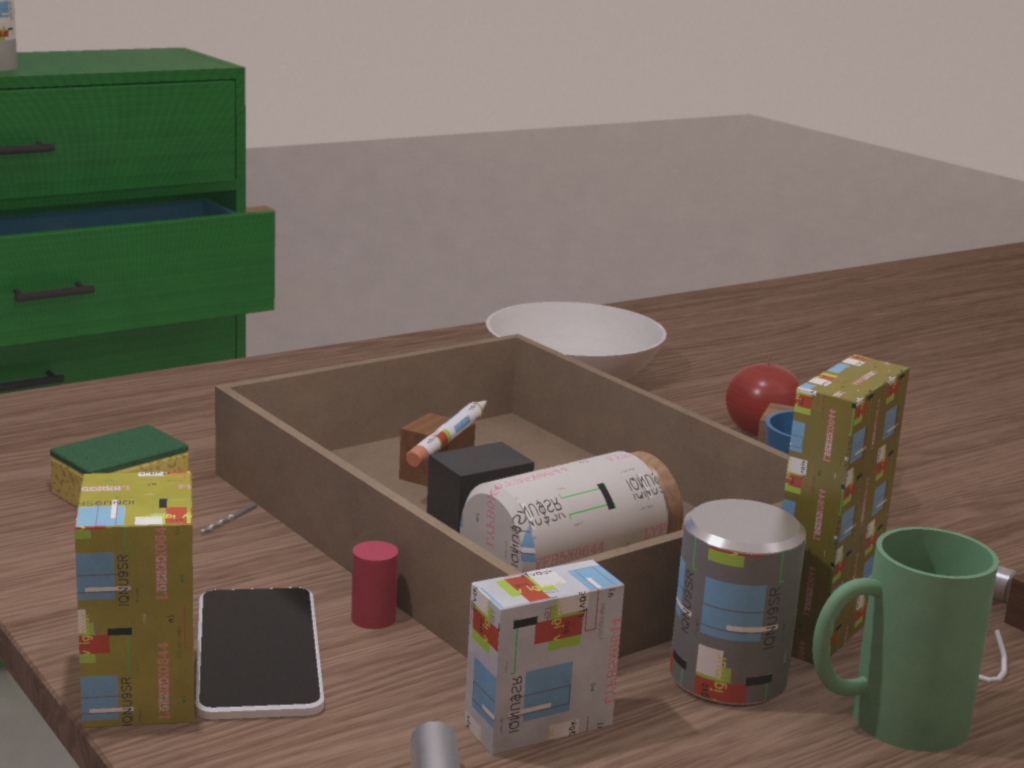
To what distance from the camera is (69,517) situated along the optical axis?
117.0cm

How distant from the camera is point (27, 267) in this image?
2018 millimetres

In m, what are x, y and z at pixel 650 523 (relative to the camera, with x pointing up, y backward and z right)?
(-0.097, -1.088, 0.096)

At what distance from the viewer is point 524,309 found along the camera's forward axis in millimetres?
1579

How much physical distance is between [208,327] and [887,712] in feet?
5.21

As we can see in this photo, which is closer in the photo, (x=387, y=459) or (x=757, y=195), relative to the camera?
(x=387, y=459)

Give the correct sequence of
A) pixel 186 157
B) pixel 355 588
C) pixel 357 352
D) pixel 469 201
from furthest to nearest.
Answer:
1. pixel 469 201
2. pixel 186 157
3. pixel 357 352
4. pixel 355 588

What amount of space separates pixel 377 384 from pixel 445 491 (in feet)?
0.63

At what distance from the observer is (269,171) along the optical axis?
5548 mm

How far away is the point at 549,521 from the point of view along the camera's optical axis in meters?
1.04

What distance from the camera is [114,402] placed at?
4.604 ft

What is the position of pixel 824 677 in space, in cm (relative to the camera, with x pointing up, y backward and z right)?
(-17.3, -92.9, 18.5)

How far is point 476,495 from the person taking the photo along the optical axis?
106.3cm

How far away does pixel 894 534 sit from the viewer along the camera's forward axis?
94.8 centimetres

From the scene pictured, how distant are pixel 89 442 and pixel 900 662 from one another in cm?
63.8

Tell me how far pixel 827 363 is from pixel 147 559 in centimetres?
92.7

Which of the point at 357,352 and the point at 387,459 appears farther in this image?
the point at 357,352

